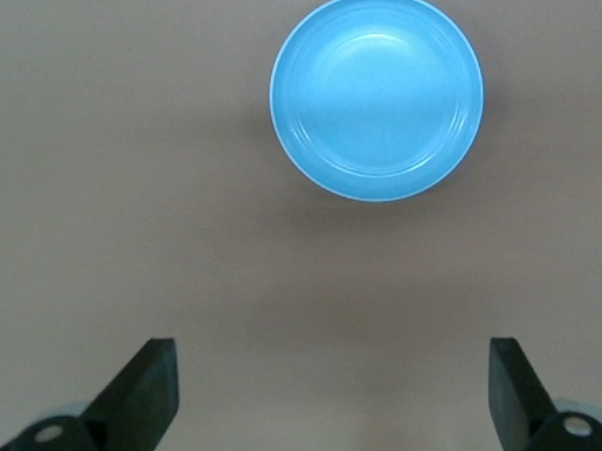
(1) does the gripper need to shift left to line up with the blue plate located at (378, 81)
Solution: no
(2) Tool tip moves 20 cm along its heading. Still short of the blue plate afterwards?
Solution: yes
(3) For pointing straight at the blue plate, is the needed shift up or down in the camera frame?
Solution: up
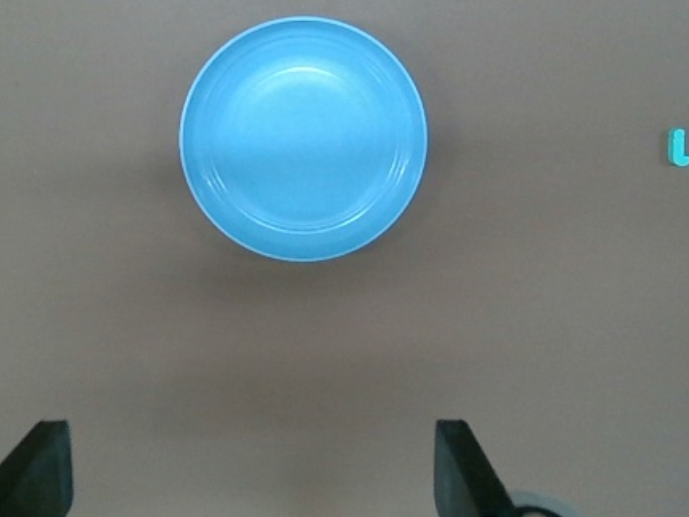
(4) does the gripper need to shift left to line up with the blue plate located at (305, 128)
Solution: no
(5) Tool tip moves 20 cm along its heading. Still short of the blue plate afterwards?
Solution: yes
(6) For pointing straight at the blue plate, is the needed shift up or down in the camera frame?
Solution: up
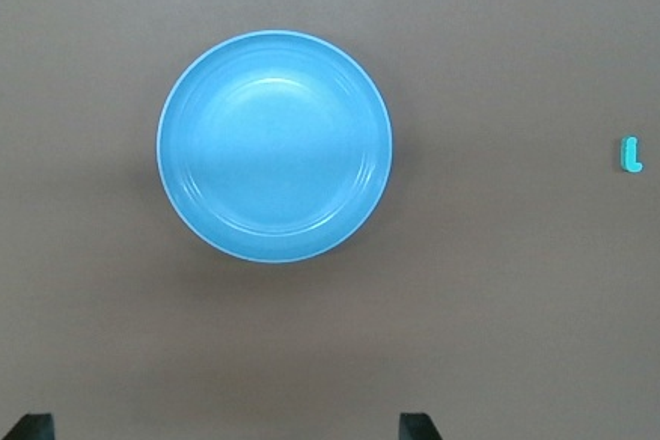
(7) does the gripper need to shift left to line up with the blue plate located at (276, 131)
Solution: no
(8) Tool tip moves 61 cm along its heading. Still short of the blue plate afterwards?
Solution: no
(9) For pointing straight at the blue plate, is the needed shift up or down in the camera frame?
Solution: up
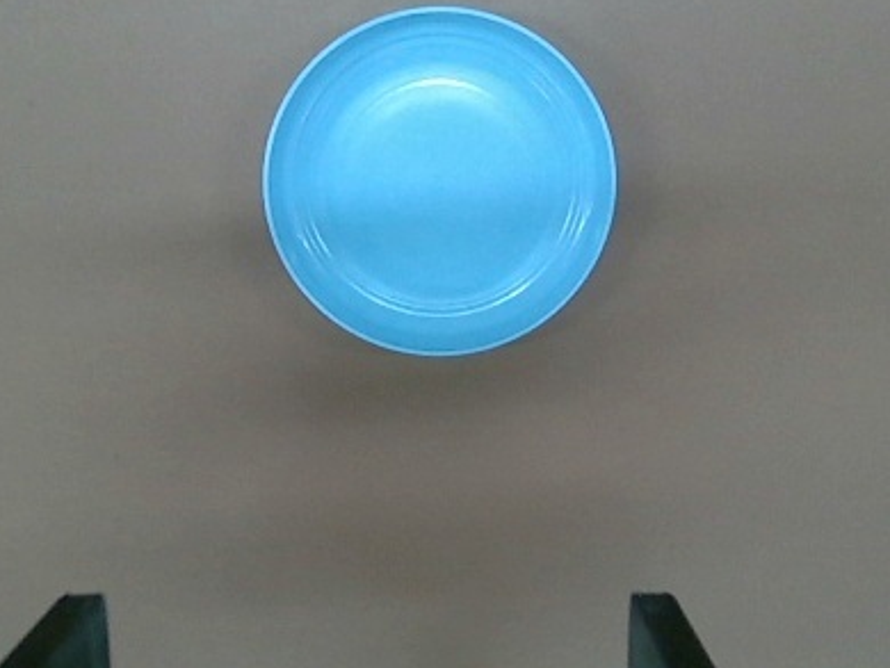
(10) does the gripper need to shift left to line up with the blue plate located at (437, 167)
Solution: no
(11) Tool tip moves 80 cm along its heading. Still short of the blue plate afterwards?
Solution: no
(12) For pointing straight at the blue plate, is the needed shift up or down in the camera frame?
Solution: up
